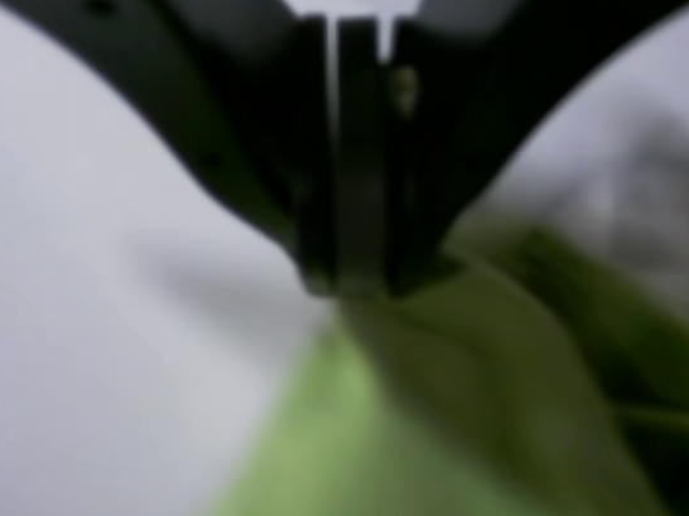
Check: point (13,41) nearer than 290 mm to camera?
Yes
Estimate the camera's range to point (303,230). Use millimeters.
Around 98 mm
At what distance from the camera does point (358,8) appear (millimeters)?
Around 154 mm
